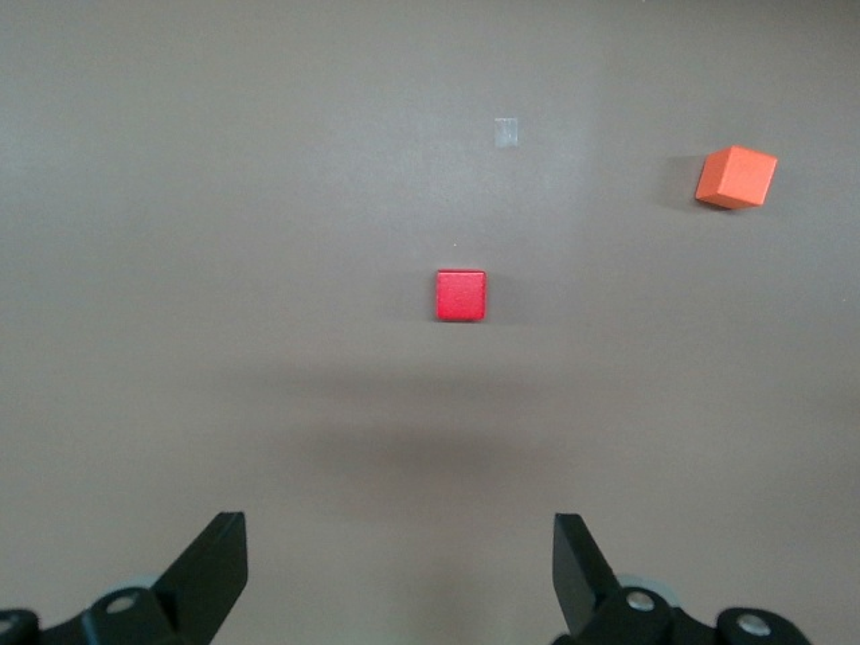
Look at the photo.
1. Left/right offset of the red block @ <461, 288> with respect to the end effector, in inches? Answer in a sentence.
Measured left/right from the fingertips, the red block @ <461, 288> sits 1.5 in right.
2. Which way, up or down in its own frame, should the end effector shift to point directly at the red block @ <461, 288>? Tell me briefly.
Move up.
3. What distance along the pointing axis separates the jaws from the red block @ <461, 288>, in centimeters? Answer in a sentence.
Along the tool axis, the red block @ <461, 288> sits beyond the tool tip by 37.9 cm.
